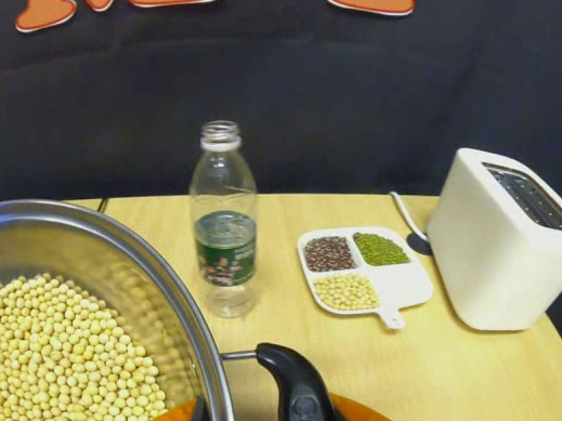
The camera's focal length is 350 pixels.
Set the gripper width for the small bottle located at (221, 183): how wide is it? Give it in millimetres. About 53 mm.
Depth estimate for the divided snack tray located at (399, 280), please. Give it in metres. About 0.388 m.
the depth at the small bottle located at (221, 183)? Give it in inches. About 10.5 in.
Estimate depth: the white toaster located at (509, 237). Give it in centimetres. About 26.0 cm.
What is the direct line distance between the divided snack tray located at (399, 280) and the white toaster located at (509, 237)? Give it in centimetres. About 15.4 cm.
